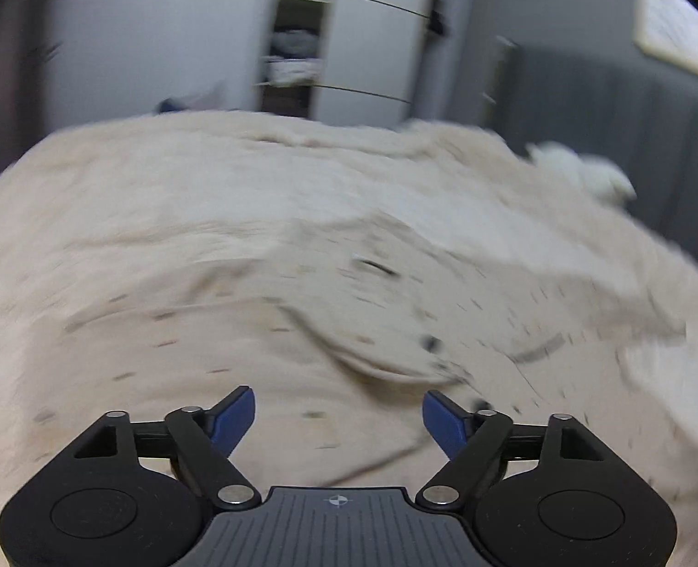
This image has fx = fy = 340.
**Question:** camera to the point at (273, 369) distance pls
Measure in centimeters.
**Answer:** 24.3 cm

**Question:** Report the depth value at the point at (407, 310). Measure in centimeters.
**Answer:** 33.6 cm

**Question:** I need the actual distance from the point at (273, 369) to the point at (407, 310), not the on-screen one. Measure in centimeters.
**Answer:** 15.0 cm

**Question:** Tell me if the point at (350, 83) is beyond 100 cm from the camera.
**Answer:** Yes

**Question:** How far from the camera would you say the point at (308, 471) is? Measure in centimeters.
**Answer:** 18.1 cm

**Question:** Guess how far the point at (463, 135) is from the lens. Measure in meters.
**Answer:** 1.210 m

